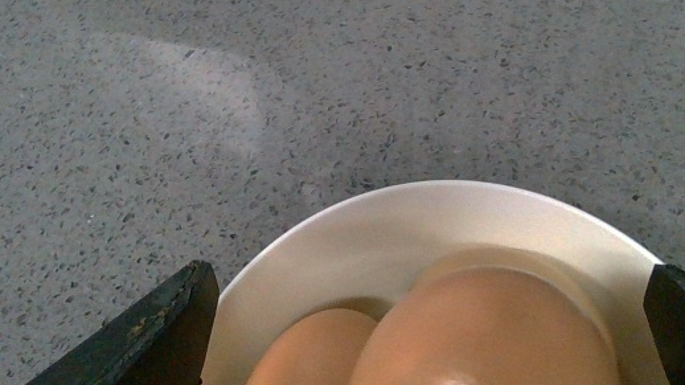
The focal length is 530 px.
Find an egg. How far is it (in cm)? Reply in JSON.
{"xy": [483, 372], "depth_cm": 9.2}
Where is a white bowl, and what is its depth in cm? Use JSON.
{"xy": [360, 253], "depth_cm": 13.3}
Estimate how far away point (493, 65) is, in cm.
22.8
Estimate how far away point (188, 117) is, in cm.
22.3
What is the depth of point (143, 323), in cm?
7.9
